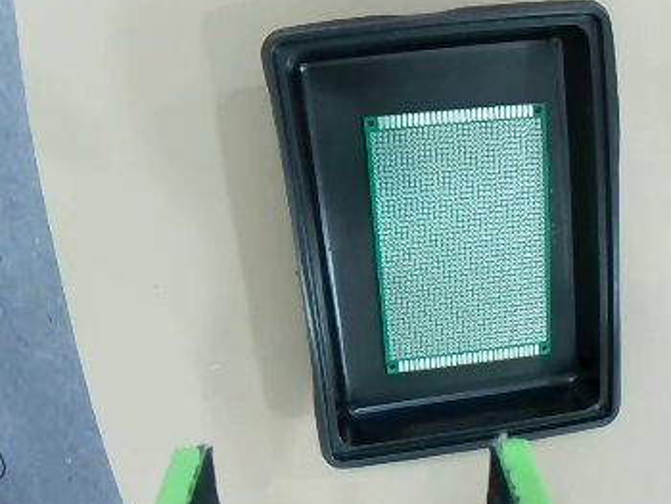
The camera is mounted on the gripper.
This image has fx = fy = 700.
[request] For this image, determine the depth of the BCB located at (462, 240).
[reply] Close to 30.2 cm.
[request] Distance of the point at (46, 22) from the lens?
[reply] Looks like 27.3 cm.
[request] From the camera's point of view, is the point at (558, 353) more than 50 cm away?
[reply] no
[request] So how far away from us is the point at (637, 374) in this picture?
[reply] It's 32.7 cm away.
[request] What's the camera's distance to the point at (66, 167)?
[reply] 29.1 cm from the camera.
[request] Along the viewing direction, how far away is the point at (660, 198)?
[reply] Approximately 30.1 cm.
